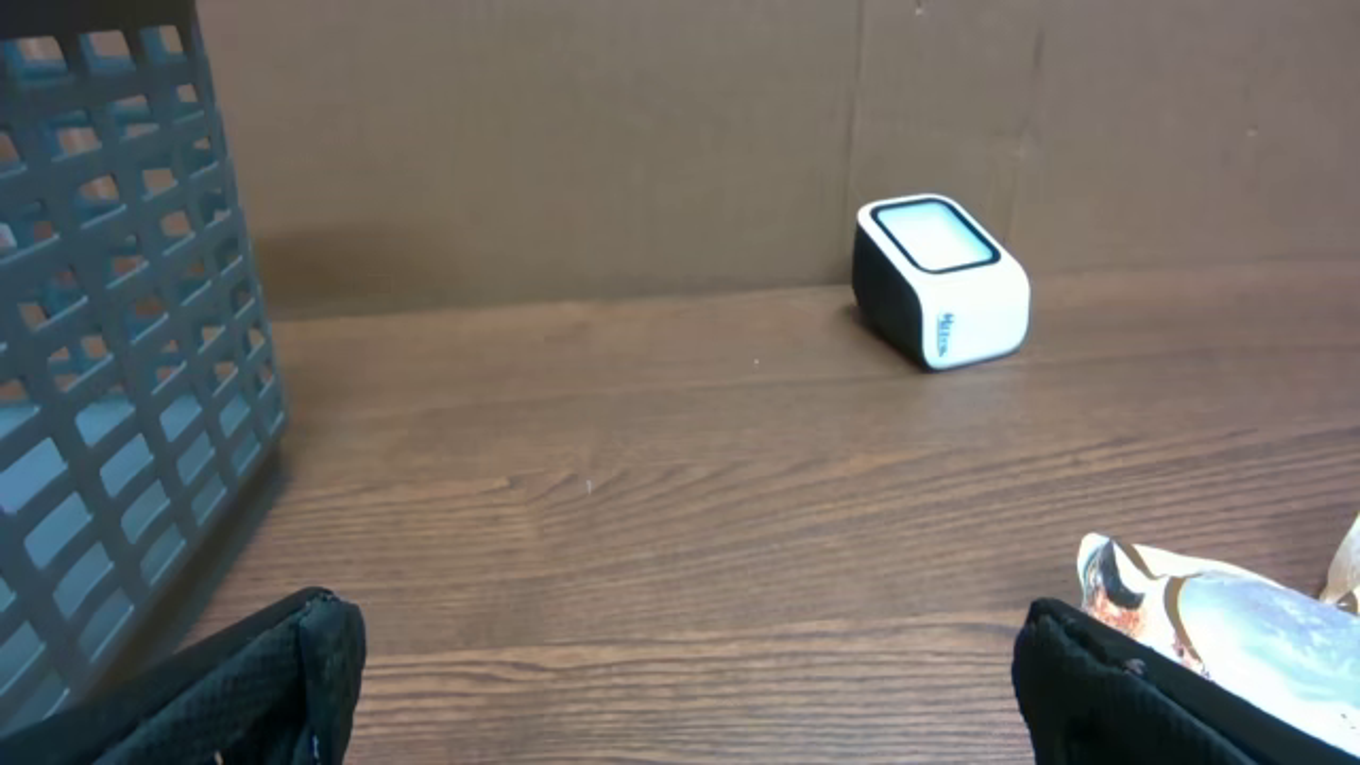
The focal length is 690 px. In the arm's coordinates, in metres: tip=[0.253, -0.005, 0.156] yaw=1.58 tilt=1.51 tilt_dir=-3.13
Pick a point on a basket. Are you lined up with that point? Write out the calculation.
Basket: pixel (139, 381)
Where the gripper would land if it went straight down: below the image
Gap right in the image ≈ -0.213 m
Gap up in the image ≈ 0.164 m
Image right, in the arm's axes = (cos(yaw), sin(yaw)) = (cos(1.58), sin(1.58)) = (-0.009, 1.000)
Image up, in the arm's axes = (-sin(yaw), cos(yaw)) = (-1.000, -0.009)
Move = gap right · image right + gap up · image up = -0.213 · (-0.009, 1.000) + 0.164 · (-1.000, -0.009) = (-0.162, -0.214) m
Goal = tip + move = (0.253, -0.005) + (-0.162, -0.214) = (0.091, -0.219) m
Length of the move = √((-0.162)² + (-0.214)²) = 0.268 m
Lined up (within 0.02 m)? 0.268 ≥ 0.02, so no
